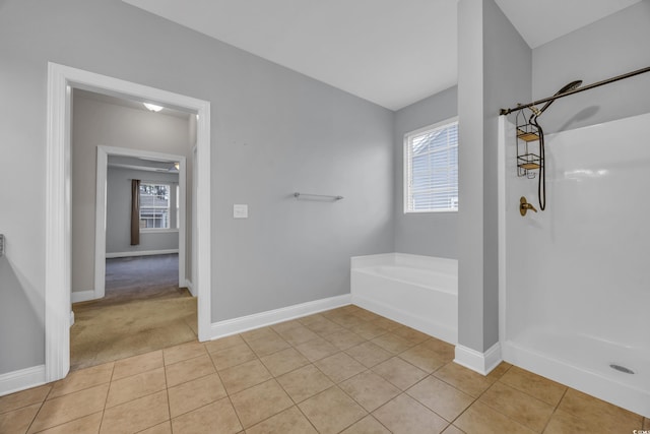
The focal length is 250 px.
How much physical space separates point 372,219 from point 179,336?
2.41m

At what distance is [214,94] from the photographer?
2.17 meters

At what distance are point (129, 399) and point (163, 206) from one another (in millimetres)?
7687

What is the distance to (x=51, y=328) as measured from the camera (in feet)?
5.08

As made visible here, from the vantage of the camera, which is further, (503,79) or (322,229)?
(322,229)

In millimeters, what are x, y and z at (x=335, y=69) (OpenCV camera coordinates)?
(110, -1516, 2611)

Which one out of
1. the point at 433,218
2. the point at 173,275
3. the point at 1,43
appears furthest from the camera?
the point at 173,275

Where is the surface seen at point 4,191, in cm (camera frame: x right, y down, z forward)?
(-185, -15, 147)

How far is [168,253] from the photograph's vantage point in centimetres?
763

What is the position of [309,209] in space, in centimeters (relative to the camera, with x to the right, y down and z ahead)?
(-17, -8, 273)

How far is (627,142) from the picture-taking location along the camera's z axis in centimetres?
171

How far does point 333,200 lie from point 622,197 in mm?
2279

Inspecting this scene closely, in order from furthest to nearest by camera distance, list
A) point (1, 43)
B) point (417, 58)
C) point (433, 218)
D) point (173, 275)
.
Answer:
point (173, 275) > point (433, 218) > point (417, 58) > point (1, 43)

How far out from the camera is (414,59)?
8.02 feet

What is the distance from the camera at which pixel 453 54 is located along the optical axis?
236cm

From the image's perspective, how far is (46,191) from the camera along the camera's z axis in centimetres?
155

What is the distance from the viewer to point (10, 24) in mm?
1501

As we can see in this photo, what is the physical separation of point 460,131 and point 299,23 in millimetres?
1506

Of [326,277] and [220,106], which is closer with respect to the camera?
[220,106]

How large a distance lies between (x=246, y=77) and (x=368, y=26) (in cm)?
113

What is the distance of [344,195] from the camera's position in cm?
303

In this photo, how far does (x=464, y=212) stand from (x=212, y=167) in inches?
78.7

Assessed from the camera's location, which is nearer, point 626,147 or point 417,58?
point 626,147
